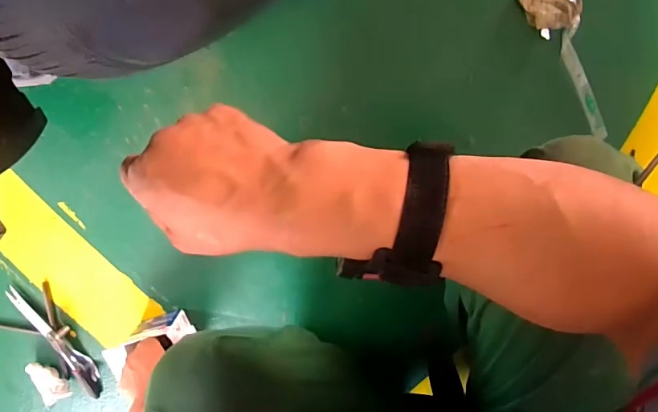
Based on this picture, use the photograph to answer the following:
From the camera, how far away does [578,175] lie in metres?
0.229

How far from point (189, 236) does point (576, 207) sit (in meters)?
0.207

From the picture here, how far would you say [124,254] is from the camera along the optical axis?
645 mm

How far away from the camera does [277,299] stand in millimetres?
655

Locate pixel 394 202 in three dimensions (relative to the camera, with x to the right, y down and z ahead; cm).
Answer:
(3.2, -0.1, 23.8)

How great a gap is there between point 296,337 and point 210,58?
366 millimetres

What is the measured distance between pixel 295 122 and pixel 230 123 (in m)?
0.322

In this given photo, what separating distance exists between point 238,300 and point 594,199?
52.4cm

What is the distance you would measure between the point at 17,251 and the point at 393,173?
62.5 centimetres

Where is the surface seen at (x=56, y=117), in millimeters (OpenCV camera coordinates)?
(-366, -114, 587)

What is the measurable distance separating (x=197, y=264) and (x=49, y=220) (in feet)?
0.731

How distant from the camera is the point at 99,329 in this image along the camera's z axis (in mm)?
665

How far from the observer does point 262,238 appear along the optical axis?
25.9 centimetres

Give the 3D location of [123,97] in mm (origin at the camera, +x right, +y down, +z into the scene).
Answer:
(-267, -140, 593)

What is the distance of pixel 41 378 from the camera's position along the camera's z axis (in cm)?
64.1

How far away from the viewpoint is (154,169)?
0.867 ft

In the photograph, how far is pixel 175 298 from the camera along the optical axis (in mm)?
661

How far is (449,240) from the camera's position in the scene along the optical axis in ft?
0.763
